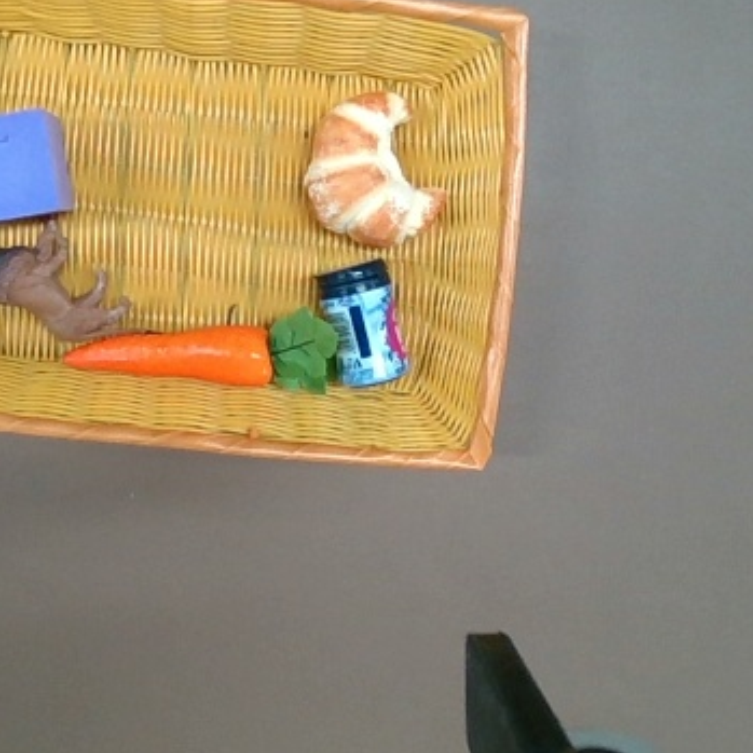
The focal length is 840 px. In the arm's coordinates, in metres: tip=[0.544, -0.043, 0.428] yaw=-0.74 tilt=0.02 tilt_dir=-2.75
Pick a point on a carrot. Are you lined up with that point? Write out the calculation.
Carrot: pixel (214, 352)
Spot straight below the gripper: (262, 355)
Gap right in the picture ≈ -0.031 m
Gap up in the picture ≈ 0.001 m
Picture right, in the arm's axes = (cos(yaw), sin(yaw)) = (cos(-0.74), sin(-0.74)) = (0.738, -0.674)
Picture up, in the arm's axes = (-sin(yaw), cos(yaw)) = (0.674, 0.738)
Move = gap right * picture right + gap up * picture up = -0.031 * (0.738, -0.674) + 0.001 * (0.674, 0.738) = (-0.022, 0.022) m
Target = tip + move = (0.544, -0.043) + (-0.022, 0.022) = (0.522, -0.021) m
Length of the move = sqrt((-0.022)^2 + 0.022^2) = 0.031 m
Lined up (within 0.02 m)? 0.031 >= 0.02, so no
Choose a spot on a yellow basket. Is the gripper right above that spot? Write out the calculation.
Yellow basket: pixel (190, 83)
Spot straight below the gripper: (262, 355)
Gap right in the picture ≈ -0.045 m
Gap up in the picture ≈ 0.177 m
Picture right, in the arm's axes = (cos(yaw), sin(yaw)) = (cos(-0.74), sin(-0.74)) = (0.738, -0.674)
Picture up, in the arm's axes = (-sin(yaw), cos(yaw)) = (0.674, 0.738)
Move = gap right * picture right + gap up * picture up = -0.045 * (0.738, -0.674) + 0.177 * (0.674, 0.738) = (0.086, 0.161) m
Target = tip + move = (0.544, -0.043) + (0.086, 0.161) = (0.630, 0.118) m
Length of the move = sqrt(0.086^2 + 0.161^2) = 0.183 m
Lined up (within 0.02 m)? 0.183 >= 0.02, so no
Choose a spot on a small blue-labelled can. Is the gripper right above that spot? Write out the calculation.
Small blue-labelled can: pixel (357, 296)
Spot straight below the gripper: (262, 355)
Gap right in the picture ≈ 0.061 m
Gap up in the picture ≈ 0.038 m
Picture right, in the arm's axes = (cos(yaw), sin(yaw)) = (cos(-0.74), sin(-0.74)) = (0.738, -0.674)
Picture up, in the arm's axes = (-sin(yaw), cos(yaw)) = (0.674, 0.738)
Move = gap right * picture right + gap up * picture up = 0.061 * (0.738, -0.674) + 0.038 * (0.674, 0.738) = (0.071, -0.013) m
Target = tip + move = (0.544, -0.043) + (0.071, -0.013) = (0.615, -0.056) m
Length of the move = sqrt(0.071^2 + (-0.013)^2) = 0.072 m
Lined up (within 0.02 m)? 0.072 >= 0.02, so no
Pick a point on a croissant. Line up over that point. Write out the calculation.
Croissant: pixel (363, 199)
Spot straight below the gripper: (262, 355)
Gap right in the picture ≈ 0.065 m
Gap up in the picture ≈ 0.098 m
Picture right, in the arm's axes = (cos(yaw), sin(yaw)) = (cos(-0.74), sin(-0.74)) = (0.738, -0.674)
Picture up, in the arm's axes = (-sin(yaw), cos(yaw)) = (0.674, 0.738)
Move = gap right * picture right + gap up * picture up = 0.065 * (0.738, -0.674) + 0.098 * (0.674, 0.738) = (0.114, 0.029) m
Target = tip + move = (0.544, -0.043) + (0.114, 0.029) = (0.658, -0.014) m
Length of the move = sqrt(0.114^2 + 0.029^2) = 0.118 m
Lined up before the move (within 0.02 m)? 0.118 >= 0.02, so no
